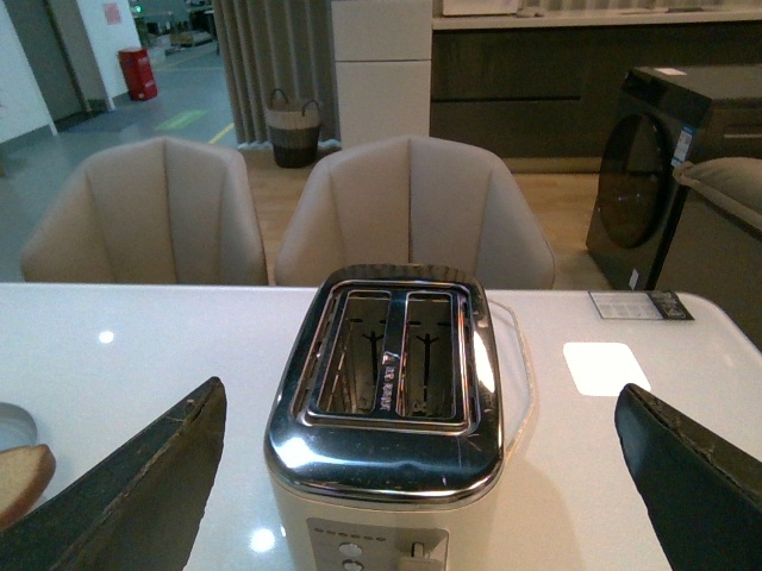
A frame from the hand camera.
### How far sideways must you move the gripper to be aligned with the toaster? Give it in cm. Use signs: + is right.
-0.6

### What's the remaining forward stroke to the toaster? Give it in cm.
12.6

